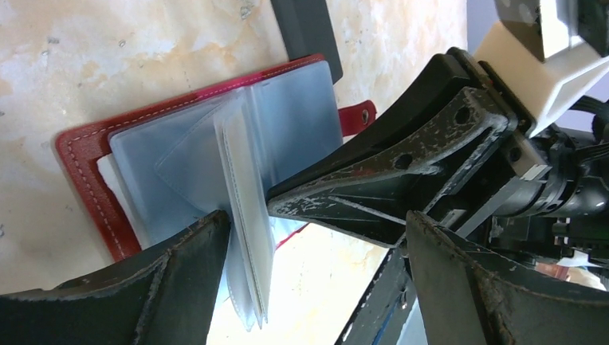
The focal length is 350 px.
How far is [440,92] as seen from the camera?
155mm

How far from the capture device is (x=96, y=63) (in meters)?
0.126

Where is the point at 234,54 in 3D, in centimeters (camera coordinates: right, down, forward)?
(-3.5, -5.9, 17.5)

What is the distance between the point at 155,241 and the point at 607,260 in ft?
0.879

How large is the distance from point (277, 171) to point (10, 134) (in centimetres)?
11.9

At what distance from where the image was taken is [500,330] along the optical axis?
0.235ft

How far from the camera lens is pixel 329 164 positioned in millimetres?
181

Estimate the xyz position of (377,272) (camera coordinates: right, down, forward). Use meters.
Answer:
(0.075, 0.102, 0.350)

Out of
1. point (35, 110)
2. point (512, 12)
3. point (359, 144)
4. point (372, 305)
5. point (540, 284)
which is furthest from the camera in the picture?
point (372, 305)

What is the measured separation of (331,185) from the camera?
0.174 metres

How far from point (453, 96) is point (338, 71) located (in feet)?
0.363

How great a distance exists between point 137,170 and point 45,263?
0.144 feet

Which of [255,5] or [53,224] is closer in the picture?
[53,224]

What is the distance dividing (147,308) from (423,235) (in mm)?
91

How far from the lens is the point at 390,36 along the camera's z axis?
31.2cm

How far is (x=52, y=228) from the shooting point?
0.397 feet

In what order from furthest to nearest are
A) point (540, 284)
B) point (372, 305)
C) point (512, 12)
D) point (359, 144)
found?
point (372, 305), point (359, 144), point (512, 12), point (540, 284)

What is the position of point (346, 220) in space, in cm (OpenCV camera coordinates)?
(2.4, 2.8, 19.9)

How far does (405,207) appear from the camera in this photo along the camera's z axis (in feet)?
0.613

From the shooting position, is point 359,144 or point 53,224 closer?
point 53,224

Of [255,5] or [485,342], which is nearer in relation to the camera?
[485,342]

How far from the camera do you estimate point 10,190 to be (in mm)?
111
